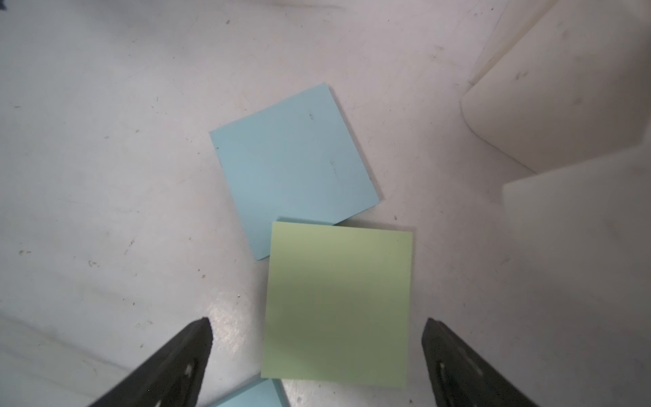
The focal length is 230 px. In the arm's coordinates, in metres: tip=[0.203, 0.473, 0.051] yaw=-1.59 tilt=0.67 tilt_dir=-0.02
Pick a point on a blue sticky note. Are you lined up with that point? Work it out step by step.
Blue sticky note: pixel (297, 175)
Where the gripper would land, going straight down: (317, 317)
Gap right in the picture ≈ -0.012 m
Gap up in the picture ≈ 0.071 m
Picture right, in the arm's axes = (cos(yaw), sin(yaw)) = (cos(-1.59), sin(-1.59)) = (-0.019, -1.000)
Picture up, in the arm's axes = (-sin(yaw), cos(yaw)) = (1.000, -0.019)
Move = gap right × picture right + gap up × picture up = -0.012 × (-0.019, -1.000) + 0.071 × (1.000, -0.019) = (0.071, 0.011) m
New position = tip + move = (0.203, 0.473) + (0.071, 0.011) = (0.274, 0.484) m
Length of the move = √(0.071² + 0.011²) = 0.072 m
Lined up (within 0.02 m)? 0.072 ≥ 0.02, so no
